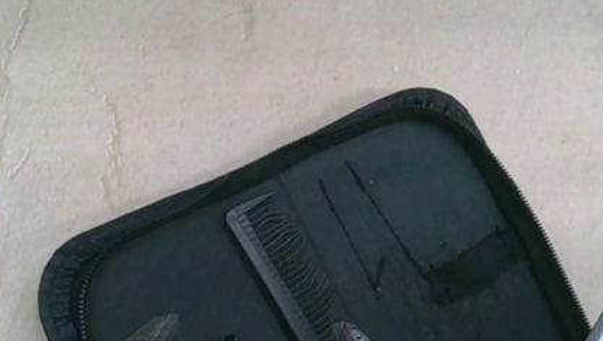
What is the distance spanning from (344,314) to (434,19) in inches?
6.23

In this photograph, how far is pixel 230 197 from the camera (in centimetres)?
24.3

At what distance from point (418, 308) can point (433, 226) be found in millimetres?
38

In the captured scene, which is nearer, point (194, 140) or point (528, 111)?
point (194, 140)

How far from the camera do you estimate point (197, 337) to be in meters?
0.224

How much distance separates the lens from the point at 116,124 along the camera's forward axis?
0.799 ft

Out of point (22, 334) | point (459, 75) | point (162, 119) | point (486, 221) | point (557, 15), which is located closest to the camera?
point (22, 334)

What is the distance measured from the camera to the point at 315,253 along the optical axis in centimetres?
25.0

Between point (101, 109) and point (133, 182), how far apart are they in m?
0.032

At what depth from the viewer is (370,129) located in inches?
10.75

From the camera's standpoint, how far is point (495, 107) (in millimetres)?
317

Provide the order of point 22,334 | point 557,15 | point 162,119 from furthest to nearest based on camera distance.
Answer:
point 557,15
point 162,119
point 22,334

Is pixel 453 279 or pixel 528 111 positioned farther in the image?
pixel 528 111

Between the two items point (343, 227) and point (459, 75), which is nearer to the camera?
point (343, 227)

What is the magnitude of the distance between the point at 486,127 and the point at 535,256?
0.067 metres

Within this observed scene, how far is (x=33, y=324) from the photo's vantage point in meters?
0.211

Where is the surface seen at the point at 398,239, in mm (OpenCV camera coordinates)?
(41, 30, 265)

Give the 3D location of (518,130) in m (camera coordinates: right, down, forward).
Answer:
(0.109, -0.019, 0.318)

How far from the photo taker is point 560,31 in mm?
349

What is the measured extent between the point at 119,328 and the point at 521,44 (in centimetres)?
24.9

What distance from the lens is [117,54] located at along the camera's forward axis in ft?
0.829

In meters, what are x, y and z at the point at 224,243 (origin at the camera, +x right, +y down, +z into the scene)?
(-0.030, 0.028, 0.237)

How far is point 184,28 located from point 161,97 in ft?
0.111
